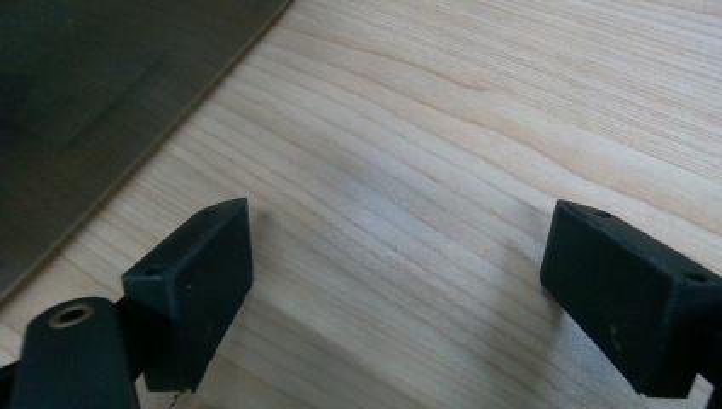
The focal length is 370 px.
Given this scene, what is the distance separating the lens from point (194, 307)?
0.215 ft

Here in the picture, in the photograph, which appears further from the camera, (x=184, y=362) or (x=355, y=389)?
(x=355, y=389)

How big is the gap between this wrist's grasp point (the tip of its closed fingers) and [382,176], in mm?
18

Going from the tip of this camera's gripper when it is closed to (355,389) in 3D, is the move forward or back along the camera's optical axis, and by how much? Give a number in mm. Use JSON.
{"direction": "back", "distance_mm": 24}

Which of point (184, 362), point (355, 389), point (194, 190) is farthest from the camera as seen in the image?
point (194, 190)

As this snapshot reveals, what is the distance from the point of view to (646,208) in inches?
4.35

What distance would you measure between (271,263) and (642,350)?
0.084 metres

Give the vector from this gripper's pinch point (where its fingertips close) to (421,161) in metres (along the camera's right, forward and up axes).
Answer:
(0.011, 0.007, 0.023)

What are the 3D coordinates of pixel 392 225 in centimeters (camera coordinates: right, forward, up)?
(1.0, 10.8, -0.6)

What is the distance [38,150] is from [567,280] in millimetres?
160

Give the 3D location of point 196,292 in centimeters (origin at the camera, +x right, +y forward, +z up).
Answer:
(-2.9, 6.6, -1.6)

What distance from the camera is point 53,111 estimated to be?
128 millimetres

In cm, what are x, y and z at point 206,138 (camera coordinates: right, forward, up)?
(-5.1, 12.4, 2.2)

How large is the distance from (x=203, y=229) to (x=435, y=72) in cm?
10.2

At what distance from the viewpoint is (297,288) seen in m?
0.100

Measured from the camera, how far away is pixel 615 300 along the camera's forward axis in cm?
7.0

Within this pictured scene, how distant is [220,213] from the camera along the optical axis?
8.1cm

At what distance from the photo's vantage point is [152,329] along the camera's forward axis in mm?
61

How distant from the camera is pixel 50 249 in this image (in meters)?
0.105

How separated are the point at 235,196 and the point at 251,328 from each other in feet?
0.131

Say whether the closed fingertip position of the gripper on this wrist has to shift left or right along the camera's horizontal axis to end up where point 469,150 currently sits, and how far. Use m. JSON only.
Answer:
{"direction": "right", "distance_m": 0.027}

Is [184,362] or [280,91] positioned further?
[280,91]

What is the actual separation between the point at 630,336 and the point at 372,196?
70mm

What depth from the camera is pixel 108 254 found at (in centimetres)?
10.5

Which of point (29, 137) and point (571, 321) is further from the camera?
point (29, 137)

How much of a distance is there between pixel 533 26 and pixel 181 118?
5.53 inches

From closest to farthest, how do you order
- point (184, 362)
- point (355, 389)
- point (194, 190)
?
1. point (184, 362)
2. point (355, 389)
3. point (194, 190)
